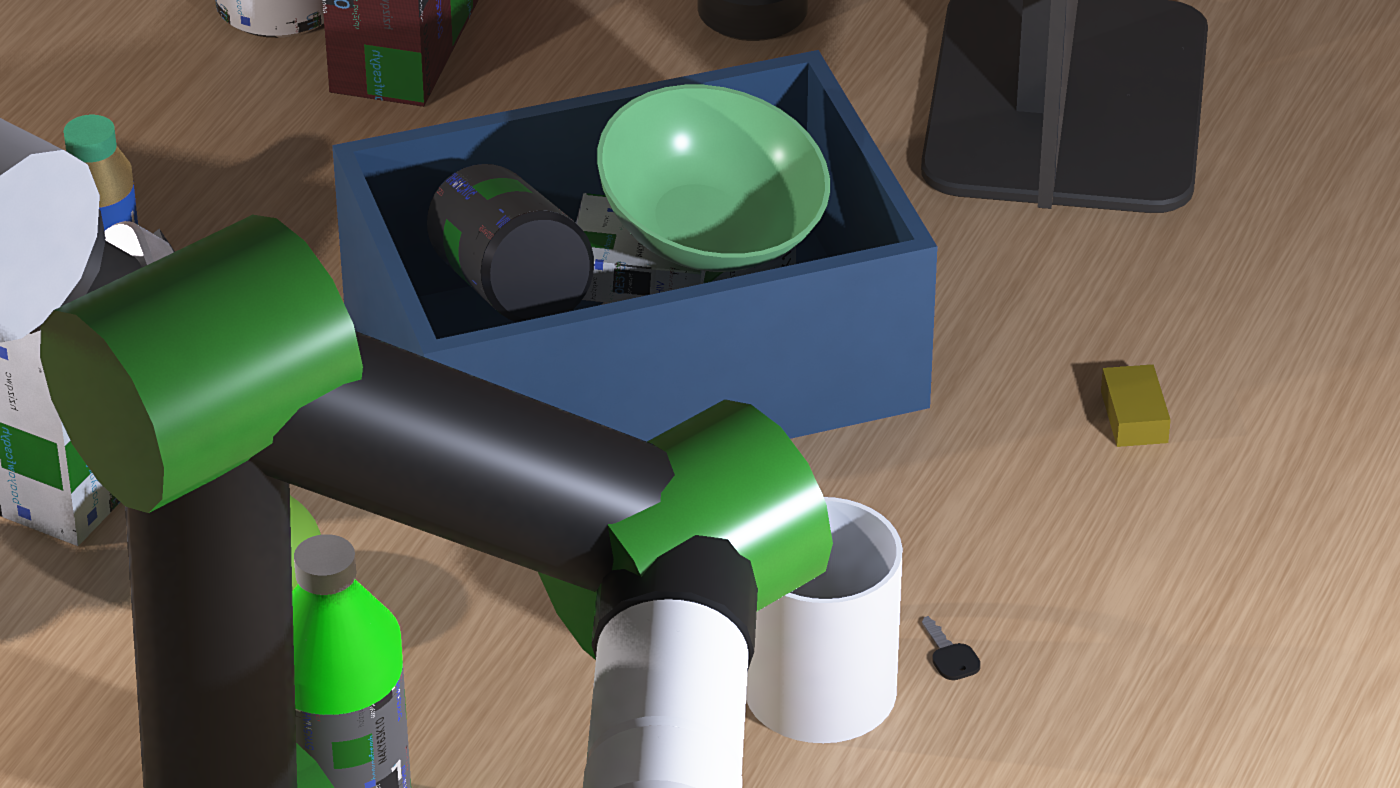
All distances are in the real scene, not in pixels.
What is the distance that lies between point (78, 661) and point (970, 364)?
1.827ft

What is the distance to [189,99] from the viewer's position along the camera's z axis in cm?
263.2

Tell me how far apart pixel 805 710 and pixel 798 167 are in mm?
365

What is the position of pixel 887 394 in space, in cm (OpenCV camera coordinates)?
(10.8, 0.0, 238.2)

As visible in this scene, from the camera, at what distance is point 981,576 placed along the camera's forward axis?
229.0 cm

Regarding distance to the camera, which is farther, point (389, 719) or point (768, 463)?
point (389, 719)

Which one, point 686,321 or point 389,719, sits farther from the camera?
point 686,321

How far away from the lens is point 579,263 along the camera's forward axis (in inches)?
90.74

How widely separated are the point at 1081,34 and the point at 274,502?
102.8 cm

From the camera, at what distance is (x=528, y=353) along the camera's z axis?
89.54 inches

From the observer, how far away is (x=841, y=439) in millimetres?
2379

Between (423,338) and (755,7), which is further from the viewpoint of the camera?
(755,7)

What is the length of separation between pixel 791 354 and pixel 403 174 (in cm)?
26.0

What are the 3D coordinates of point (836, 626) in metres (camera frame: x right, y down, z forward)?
(0.071, 0.121, 2.136)

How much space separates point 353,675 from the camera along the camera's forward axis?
203.8cm

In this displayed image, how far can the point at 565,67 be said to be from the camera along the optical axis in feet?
8.719

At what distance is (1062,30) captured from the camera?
2.280m

